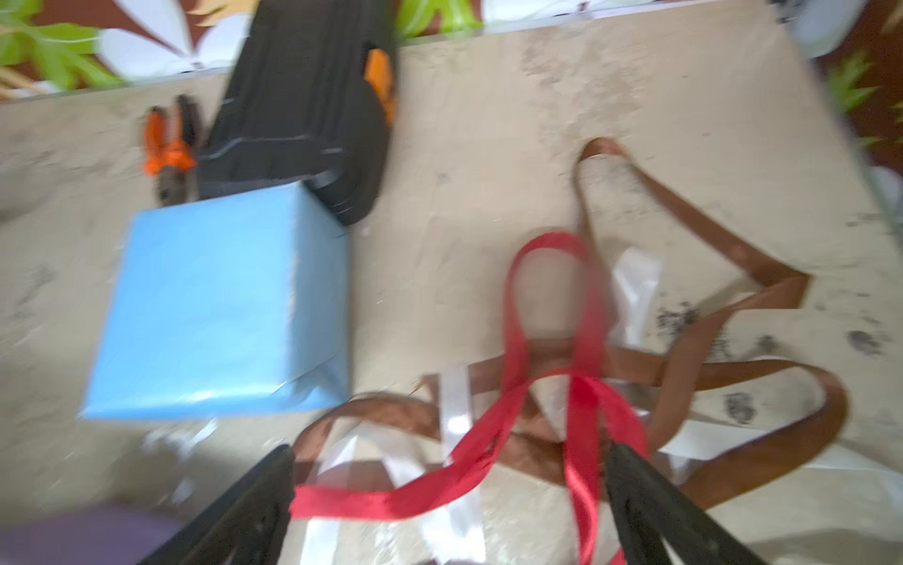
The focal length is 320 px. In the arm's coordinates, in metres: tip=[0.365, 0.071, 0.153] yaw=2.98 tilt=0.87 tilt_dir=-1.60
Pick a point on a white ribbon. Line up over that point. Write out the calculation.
White ribbon: pixel (456, 406)
Spot straight below the gripper: (478, 441)
Gap right in the image ≈ -0.016 m
Gap up in the image ≈ 0.021 m
Image right, in the arm's axes = (cos(yaw), sin(yaw)) = (cos(2.98), sin(2.98)) = (-0.987, 0.161)
Image up, in the arm's axes = (-sin(yaw), cos(yaw)) = (-0.161, -0.987)
Move = gap right · image right + gap up · image up = -0.016 · (-0.987, 0.161) + 0.021 · (-0.161, -0.987) = (0.012, -0.023) m
Goal = tip + move = (0.365, 0.071) + (0.012, -0.023) = (0.377, 0.048) m
Distance to move = √(0.012² + (-0.023)²) = 0.026 m
Already lined up (within 0.02 m)? 0.026 ≥ 0.02, so no
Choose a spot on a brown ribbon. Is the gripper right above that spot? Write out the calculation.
Brown ribbon: pixel (733, 368)
Spot straight below the gripper: (478, 441)
Gap right in the image ≈ 0.172 m
Gap up in the image ≈ 0.043 m
Image right, in the arm's axes = (cos(yaw), sin(yaw)) = (cos(2.98), sin(2.98)) = (-0.987, 0.161)
Image up, in the arm's axes = (-sin(yaw), cos(yaw)) = (-0.161, -0.987)
Move = gap right · image right + gap up · image up = 0.172 · (-0.987, 0.161) + 0.043 · (-0.161, -0.987) = (-0.177, -0.015) m
Goal = tip + move = (0.365, 0.071) + (-0.177, -0.015) = (0.188, 0.056) m
Distance to move = √((-0.177)² + (-0.015)²) = 0.178 m
Lined up (within 0.02 m)? 0.178 ≥ 0.02, so no
